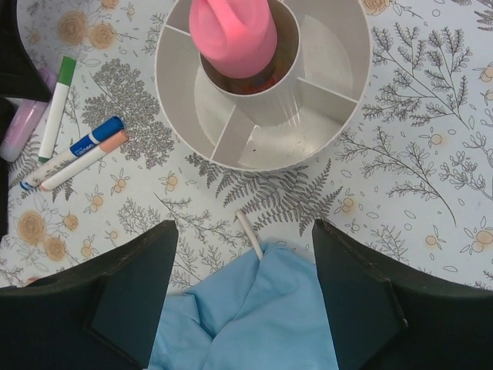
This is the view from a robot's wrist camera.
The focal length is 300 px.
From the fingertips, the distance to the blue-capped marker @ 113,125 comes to 23.5 cm.
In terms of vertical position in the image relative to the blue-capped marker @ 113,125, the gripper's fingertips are further down.
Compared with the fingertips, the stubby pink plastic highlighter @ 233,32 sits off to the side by 0.5 cm left.
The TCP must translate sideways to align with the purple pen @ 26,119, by 25.2 cm left.
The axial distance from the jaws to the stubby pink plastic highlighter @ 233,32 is 6.3 cm.
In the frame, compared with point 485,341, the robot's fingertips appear higher.
